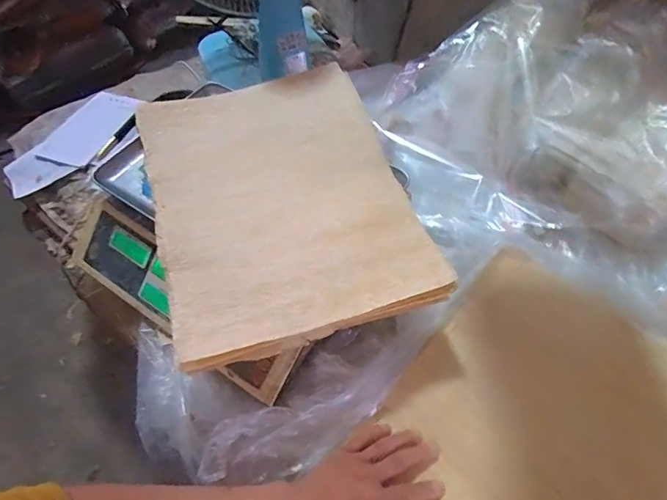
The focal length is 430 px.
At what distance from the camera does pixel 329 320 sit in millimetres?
418

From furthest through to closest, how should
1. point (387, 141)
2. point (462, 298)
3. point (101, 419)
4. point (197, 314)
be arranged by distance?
1. point (101, 419)
2. point (387, 141)
3. point (462, 298)
4. point (197, 314)

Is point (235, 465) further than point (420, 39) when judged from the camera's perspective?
No

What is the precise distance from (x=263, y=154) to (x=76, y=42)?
3.842 ft

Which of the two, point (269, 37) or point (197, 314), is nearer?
point (197, 314)

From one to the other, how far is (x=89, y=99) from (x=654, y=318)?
96.0cm

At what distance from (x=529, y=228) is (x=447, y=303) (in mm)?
192

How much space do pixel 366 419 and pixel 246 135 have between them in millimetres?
370

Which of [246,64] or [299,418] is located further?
[246,64]

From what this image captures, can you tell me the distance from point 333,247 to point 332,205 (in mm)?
59

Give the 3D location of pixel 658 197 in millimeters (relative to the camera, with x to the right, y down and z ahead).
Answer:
(406, -66, 558)

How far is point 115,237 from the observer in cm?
54.0

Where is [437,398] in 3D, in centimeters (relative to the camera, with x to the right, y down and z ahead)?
(11.8, 16.9, 49.6)

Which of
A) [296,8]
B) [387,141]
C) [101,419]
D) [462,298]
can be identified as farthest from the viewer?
[101,419]

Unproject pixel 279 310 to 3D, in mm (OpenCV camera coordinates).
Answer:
(-53, 59, 416)

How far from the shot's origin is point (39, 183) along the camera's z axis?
67.6cm

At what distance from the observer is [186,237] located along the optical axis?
1.522 ft

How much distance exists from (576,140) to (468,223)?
19.0 cm

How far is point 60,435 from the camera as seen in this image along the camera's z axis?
3.085ft

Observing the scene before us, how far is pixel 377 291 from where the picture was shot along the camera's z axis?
43.9 centimetres

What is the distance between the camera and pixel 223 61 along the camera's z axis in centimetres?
76.5

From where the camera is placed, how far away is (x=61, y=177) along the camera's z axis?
68.3 centimetres

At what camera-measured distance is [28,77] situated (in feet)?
4.460
